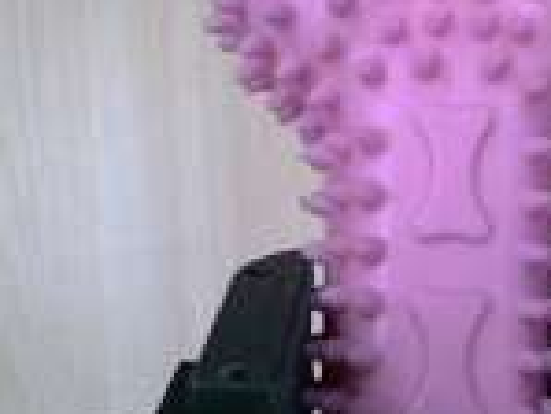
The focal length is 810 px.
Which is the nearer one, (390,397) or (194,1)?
(390,397)

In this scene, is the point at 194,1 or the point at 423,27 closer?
the point at 423,27

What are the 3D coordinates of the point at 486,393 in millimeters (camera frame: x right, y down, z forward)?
(20, 17, 72)

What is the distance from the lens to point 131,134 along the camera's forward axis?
30.7cm

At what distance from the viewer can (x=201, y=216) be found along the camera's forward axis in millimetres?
294

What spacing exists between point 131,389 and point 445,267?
0.224 metres

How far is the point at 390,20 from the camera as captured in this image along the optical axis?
0.258 feet

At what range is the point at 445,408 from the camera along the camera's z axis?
7.2cm

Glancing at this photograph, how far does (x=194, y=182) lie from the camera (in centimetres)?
29.7

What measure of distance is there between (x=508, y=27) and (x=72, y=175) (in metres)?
0.250

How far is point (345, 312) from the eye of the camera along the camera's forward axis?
7.8cm

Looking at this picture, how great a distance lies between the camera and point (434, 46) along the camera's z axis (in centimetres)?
7.9

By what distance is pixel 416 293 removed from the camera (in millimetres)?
75

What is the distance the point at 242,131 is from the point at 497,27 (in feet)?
0.737

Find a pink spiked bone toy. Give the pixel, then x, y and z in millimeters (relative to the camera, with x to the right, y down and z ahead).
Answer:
(456, 182), at (17, -2, 76)

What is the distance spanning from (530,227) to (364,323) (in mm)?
18

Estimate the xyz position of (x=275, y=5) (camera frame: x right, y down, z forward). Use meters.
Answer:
(0.000, -0.020, 0.081)
